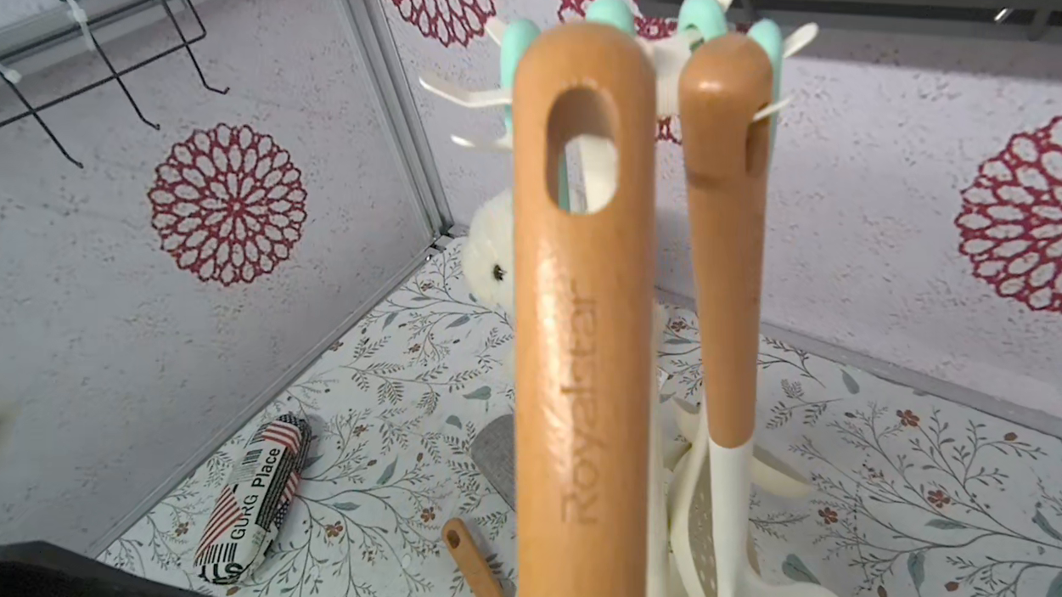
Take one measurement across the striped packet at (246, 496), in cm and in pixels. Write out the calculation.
Physical size: about 6.4 cm
Edges: (224, 485), (285, 515)
Apparent size = sqrt((285 - 224)^2 + (515 - 485)^2) = 68 px
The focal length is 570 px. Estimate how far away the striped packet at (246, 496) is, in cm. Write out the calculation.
Distance from the camera = focal length * physical size / apparent size = 570 * 6.4 / 68 = 53.6 cm
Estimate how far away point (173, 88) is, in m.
0.57
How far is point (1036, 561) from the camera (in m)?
0.43
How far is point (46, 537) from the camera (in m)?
0.59
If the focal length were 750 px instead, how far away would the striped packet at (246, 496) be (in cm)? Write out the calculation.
Distance from the camera = focal length * physical size / apparent size = 750 * 6.4 / 68 = 70.6 cm
